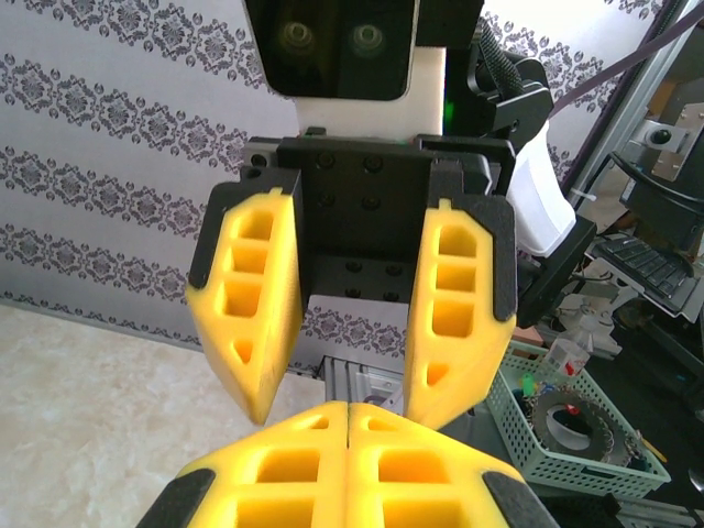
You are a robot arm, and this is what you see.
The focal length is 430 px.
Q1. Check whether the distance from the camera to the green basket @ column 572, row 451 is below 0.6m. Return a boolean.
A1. false

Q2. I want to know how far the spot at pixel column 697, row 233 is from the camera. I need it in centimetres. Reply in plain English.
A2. The spot at pixel column 697, row 233 has a depth from the camera of 52.7cm.

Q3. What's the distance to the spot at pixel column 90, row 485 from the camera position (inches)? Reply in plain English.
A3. Relative to the camera, the spot at pixel column 90, row 485 sits at a depth of 19.6in.

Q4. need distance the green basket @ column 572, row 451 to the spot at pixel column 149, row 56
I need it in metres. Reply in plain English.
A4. A string stretched from the green basket @ column 572, row 451 to the spot at pixel column 149, row 56 would measure 0.937m.

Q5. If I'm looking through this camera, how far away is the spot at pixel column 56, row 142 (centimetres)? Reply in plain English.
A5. Relative to the camera, the spot at pixel column 56, row 142 sits at a depth of 65.7cm.

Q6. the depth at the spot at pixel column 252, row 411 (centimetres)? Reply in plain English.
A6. The spot at pixel column 252, row 411 is at a depth of 11.1cm.

